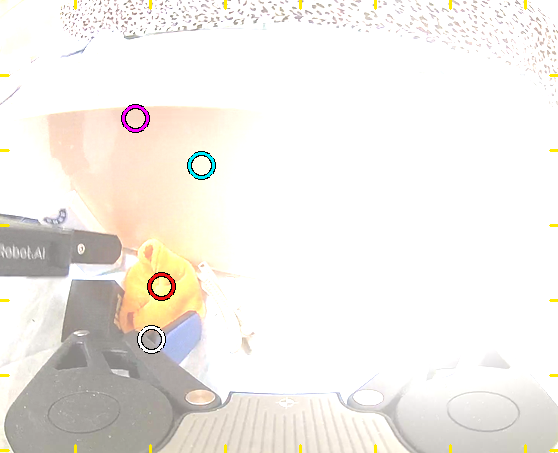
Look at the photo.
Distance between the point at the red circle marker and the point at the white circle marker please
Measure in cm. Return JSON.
{"result_cm": 6}

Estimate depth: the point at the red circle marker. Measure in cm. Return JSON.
{"result_cm": 15}

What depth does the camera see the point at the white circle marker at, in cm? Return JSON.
{"result_cm": 9}

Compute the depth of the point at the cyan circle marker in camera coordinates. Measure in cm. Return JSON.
{"result_cm": 11}

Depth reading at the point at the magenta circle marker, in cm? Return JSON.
{"result_cm": 9}

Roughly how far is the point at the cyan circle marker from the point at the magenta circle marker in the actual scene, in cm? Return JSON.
{"result_cm": 3}

